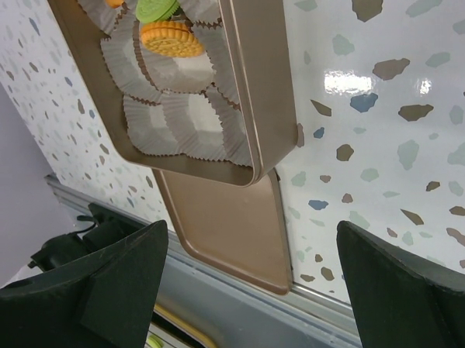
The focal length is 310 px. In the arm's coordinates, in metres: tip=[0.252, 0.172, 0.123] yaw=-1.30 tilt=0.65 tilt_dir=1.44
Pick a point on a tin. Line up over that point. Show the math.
Tin: pixel (252, 77)
Spot straight below the gripper: (343, 138)
Offset right in the picture ≈ -0.047 m
Offset up in the picture ≈ 0.048 m
Picture right, in the arm's axes = (cos(yaw), sin(yaw)) = (cos(-1.30), sin(-1.30)) = (0.267, -0.964)
Picture up, in the arm's axes = (-sin(yaw), cos(yaw)) = (0.964, 0.267)
Move = offset right × picture right + offset up × picture up = -0.047 × (0.267, -0.964) + 0.048 × (0.964, 0.267) = (0.034, 0.058) m
Target = tip + move = (0.252, 0.172) + (0.034, 0.058) = (0.286, 0.230) m
Length of the move = √(0.034² + 0.058²) = 0.067 m
Lined up before moving (within 0.02 m)? 0.067 ≥ 0.02, so no
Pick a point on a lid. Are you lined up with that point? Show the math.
Lid: pixel (225, 225)
Spot straight below the gripper: (343, 138)
Offset right in the picture ≈ -0.125 m
Offset up in the picture ≈ -0.155 m
Picture right, in the arm's axes = (cos(yaw), sin(yaw)) = (cos(-1.30), sin(-1.30)) = (0.267, -0.964)
Picture up, in the arm's axes = (-sin(yaw), cos(yaw)) = (0.964, 0.267)
Move = offset right × picture right + offset up × picture up = -0.125 × (0.267, -0.964) + (-0.155) × (0.964, 0.267) = (-0.183, 0.079) m
Target = tip + move = (0.252, 0.172) + (-0.183, 0.079) = (0.069, 0.251) m
Length of the move = √((-0.183)² + 0.079²) = 0.199 m
Lined up (within 0.02 m)? 0.199 ≥ 0.02, so no
